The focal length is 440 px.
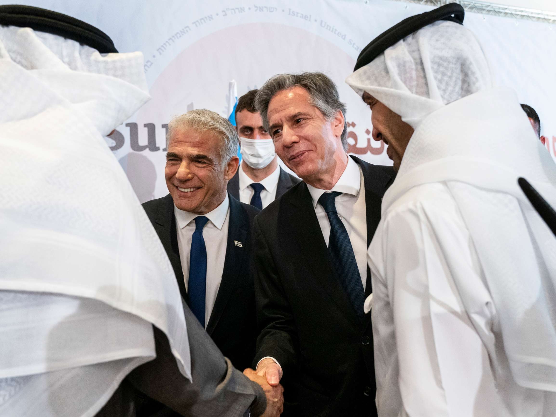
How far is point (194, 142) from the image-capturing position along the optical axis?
2.72 metres

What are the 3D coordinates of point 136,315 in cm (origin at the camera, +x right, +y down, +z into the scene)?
(-35, 27, 111)

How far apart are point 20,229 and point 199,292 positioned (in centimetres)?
153

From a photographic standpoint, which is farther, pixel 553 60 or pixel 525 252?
pixel 553 60

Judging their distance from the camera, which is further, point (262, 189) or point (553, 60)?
point (553, 60)

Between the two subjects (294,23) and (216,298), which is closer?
(216,298)

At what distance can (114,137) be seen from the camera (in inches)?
135

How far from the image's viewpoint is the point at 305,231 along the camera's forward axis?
7.45 feet

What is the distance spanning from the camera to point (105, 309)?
3.58 feet

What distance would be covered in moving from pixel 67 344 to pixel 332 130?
6.28 ft

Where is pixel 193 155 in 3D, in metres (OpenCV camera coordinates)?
(-0.52, -0.32, 2.71)

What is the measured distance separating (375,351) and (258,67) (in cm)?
284

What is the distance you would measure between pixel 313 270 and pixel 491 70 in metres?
1.16

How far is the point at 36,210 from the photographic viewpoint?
1.03 meters

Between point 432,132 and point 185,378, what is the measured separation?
40.8 inches

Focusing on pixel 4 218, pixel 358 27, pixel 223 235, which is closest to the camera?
pixel 4 218

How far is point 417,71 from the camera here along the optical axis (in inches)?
57.6

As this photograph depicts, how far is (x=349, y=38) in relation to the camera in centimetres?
393

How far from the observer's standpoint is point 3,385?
105 centimetres

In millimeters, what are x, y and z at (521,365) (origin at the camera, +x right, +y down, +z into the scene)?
(630, 406, 1143)

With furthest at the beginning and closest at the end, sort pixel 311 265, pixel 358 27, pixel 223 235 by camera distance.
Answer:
pixel 358 27 → pixel 223 235 → pixel 311 265

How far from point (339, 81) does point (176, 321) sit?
3.20 metres

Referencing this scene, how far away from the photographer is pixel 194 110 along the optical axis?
288 cm
